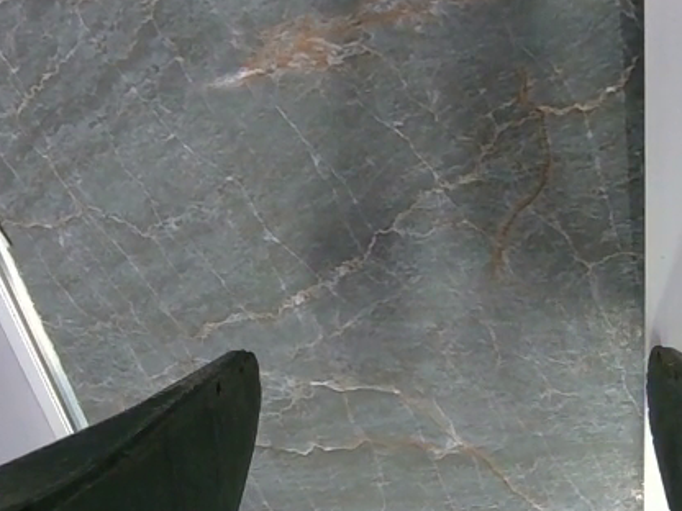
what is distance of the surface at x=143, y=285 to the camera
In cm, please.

about 20 centimetres

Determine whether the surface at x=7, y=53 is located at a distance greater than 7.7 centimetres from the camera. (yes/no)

yes

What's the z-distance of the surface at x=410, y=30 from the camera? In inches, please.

about 5 inches

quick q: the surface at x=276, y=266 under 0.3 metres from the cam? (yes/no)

yes

